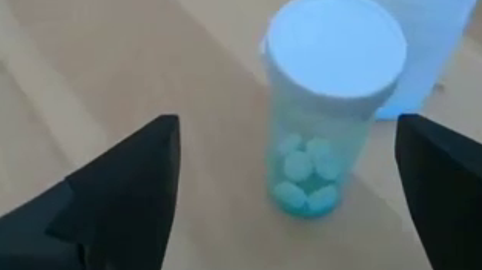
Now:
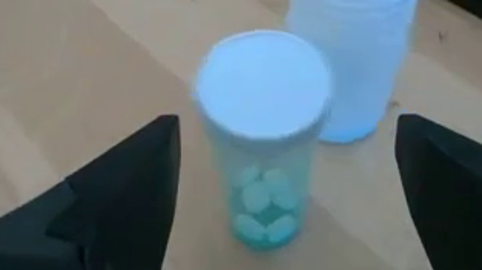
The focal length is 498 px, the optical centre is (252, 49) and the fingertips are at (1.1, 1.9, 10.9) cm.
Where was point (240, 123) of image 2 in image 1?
[311, 79]
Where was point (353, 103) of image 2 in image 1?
[411, 78]
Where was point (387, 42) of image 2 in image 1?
[452, 18]
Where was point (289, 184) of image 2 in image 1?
[332, 156]
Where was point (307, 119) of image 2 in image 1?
[379, 85]
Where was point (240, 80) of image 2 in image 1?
[312, 39]
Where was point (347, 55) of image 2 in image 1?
[414, 28]
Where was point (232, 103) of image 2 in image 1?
[304, 60]
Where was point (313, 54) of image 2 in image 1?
[389, 20]
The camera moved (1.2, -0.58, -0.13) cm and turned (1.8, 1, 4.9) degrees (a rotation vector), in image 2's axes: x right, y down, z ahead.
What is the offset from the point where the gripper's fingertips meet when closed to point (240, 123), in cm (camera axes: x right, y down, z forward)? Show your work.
In image 1: (311, 79)
Lens distortion: small
With the camera's turn undone = (311, 79) rotated by (-1.8, -1, -4.9) degrees = (305, 90)
Disparity in x = 305 - 240 = 65 px
Pixels from centre = 305 - 252 = 53 px
Depth = (focal length * move right - pixels from centre * move ahead) / disparity = (498 * 1.2 - 53 * (-0.13)) / 65 = (597.6 - (-6.89)) / 65 = 604.49 / 65 = 9.3 cm
Right of the camera = (x - centre x) * depth / focal length = (240 - 252) * 9.3 / 498 = -0.2 cm
Down from the camera = (y - centre y) * depth / focal length = (123 - 49) * 9.3 / 498 = 1.4 cm
Offset = (right, down, depth) - fingertips = (-0.2, 1.4, 9.3) - (1.1, 1.9, 10.9) = (-1.3, -0.5, -1.6) cm
If I closed now, would that point be between the fingertips? yes
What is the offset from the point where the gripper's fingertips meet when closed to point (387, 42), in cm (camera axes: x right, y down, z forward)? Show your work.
In image 1: (452, 18)
Lens distortion: small
With the camera's turn undone = (452, 18) rotated by (-1.8, -1, -4.9) degrees = (439, 17)
Disparity in x = 439 - 387 = 52 px
Pixels from centre = 439 - 252 = 187 px
Depth = (focal length * move right - pixels from centre * move ahead) / disparity = (498 * 1.2 - 187 * (-0.13)) / 52 = (597.6 - (-24.31)) / 52 = 621.91 / 52 = 12.0 cm
Right of the camera = (x - centre x) * depth / focal length = (387 - 252) * 12.0 / 498 = 3.3 cm
Down from the camera = (y - centre y) * depth / focal length = (42 - 49) * 12.0 / 498 = -0.2 cm
Offset = (right, down, depth) - fingertips = (3.3, -0.2, 12.0) - (1.1, 1.9, 10.9) = (2.2, -2.1, 1.1) cm
If I closed now, would that point be between the fingertips? no
